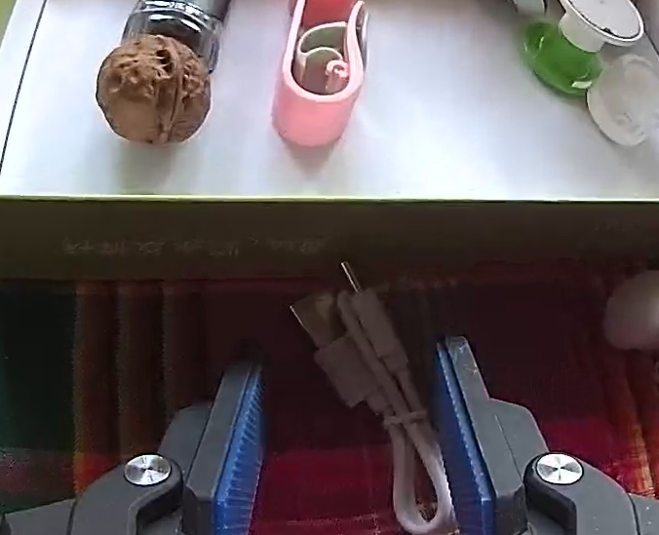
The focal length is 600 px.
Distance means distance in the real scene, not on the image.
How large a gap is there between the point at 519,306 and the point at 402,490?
58mm

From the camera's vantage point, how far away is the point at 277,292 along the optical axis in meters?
0.14

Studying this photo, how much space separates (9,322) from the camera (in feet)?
0.41

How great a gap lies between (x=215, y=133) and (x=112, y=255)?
5.0cm

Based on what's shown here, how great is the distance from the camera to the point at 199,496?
78mm

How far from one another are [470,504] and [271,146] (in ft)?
0.35

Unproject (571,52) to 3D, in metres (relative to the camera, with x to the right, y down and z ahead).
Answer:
(0.081, -0.070, 0.179)

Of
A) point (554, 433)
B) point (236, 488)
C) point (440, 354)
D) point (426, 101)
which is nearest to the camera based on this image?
point (236, 488)

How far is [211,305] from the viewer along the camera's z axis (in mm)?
136

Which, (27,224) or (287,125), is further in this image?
(287,125)

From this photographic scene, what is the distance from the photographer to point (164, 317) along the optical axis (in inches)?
5.24

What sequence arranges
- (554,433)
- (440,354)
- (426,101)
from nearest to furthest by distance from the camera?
(440,354) → (554,433) → (426,101)

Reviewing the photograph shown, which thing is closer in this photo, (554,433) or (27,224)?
(27,224)

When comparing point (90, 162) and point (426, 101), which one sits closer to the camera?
point (90, 162)

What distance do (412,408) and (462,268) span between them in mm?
37

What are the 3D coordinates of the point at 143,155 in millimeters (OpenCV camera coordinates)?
(-48, -28, 147)

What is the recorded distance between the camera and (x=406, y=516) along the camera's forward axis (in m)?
0.12

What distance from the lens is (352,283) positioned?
0.464 ft

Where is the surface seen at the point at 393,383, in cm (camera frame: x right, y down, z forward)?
(1.4, 2.6, 13.3)

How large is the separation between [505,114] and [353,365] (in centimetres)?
9.7

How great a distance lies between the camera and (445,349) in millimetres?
116

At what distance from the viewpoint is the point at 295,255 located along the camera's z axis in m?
0.13

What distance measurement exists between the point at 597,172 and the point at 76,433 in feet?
0.54
